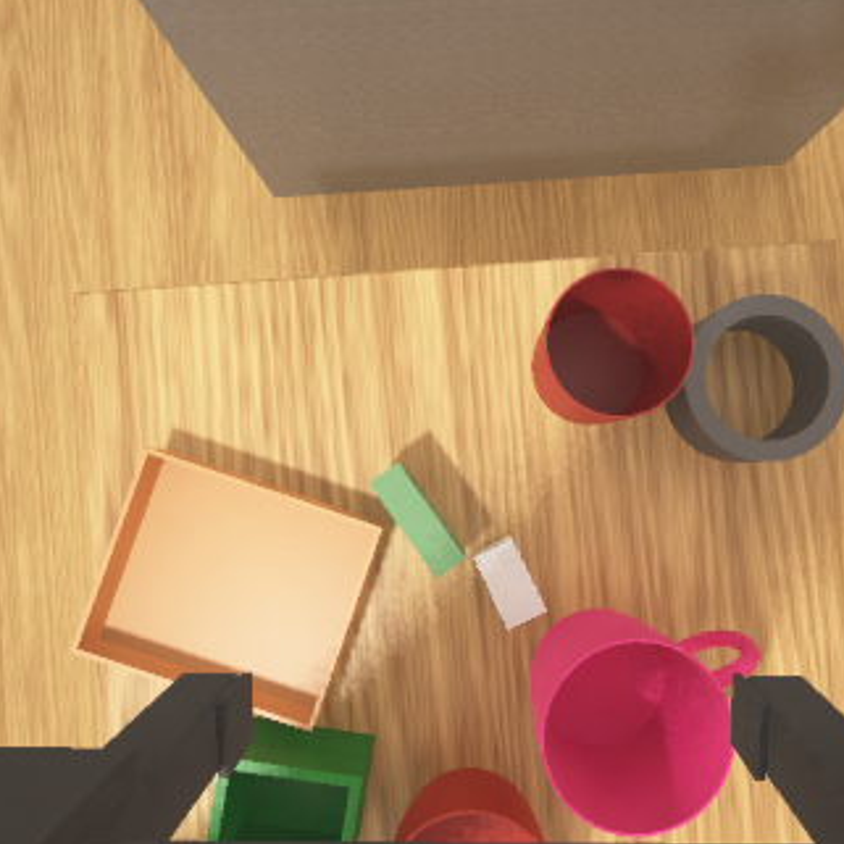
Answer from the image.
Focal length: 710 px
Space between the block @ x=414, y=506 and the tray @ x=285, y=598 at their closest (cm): 1.1
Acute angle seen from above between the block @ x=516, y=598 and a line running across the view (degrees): 65
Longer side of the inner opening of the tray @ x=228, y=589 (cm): 14.5
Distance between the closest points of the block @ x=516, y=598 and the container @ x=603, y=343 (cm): 8.3
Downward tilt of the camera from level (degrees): 85
